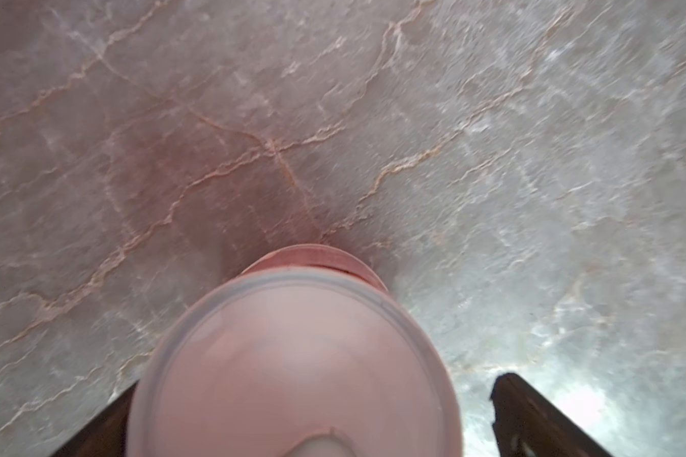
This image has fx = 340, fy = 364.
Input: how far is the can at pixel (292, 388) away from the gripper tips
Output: My estimate: 2.2 centimetres.
